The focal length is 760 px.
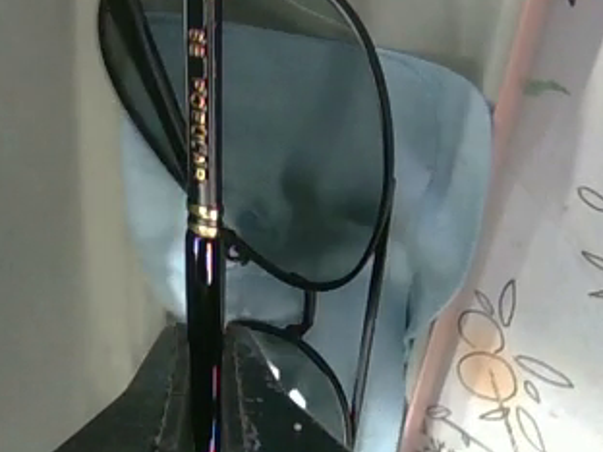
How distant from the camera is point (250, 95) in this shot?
14.5 cm

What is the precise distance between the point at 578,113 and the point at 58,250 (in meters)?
0.091

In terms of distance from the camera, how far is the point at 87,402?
16.1 centimetres

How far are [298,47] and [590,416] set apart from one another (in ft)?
0.283

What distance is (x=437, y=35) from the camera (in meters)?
0.137

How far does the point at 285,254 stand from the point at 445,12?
0.057 metres

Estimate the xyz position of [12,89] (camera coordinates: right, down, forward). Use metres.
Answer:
(-0.044, -0.021, 0.112)

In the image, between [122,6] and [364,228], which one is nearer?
[122,6]

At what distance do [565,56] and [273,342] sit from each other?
85mm

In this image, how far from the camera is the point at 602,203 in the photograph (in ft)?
0.423

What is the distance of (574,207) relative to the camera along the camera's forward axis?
0.433ft

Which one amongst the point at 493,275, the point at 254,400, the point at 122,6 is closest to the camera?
the point at 254,400

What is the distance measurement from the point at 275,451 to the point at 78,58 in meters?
0.075

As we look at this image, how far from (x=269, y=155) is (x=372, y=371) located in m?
0.053

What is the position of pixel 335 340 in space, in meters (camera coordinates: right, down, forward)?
(0.007, 0.025, 0.167)

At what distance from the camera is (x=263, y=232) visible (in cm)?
15.8

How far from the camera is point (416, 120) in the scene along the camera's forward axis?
138 mm

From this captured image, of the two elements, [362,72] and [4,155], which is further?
[362,72]

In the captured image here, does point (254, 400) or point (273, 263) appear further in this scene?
point (273, 263)

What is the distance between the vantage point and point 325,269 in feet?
0.522

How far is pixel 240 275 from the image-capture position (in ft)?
0.537

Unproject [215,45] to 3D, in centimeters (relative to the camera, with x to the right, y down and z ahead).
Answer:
(-1.3, -2.6, 11.0)

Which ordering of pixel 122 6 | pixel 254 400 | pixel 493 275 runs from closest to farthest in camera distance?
pixel 254 400, pixel 122 6, pixel 493 275
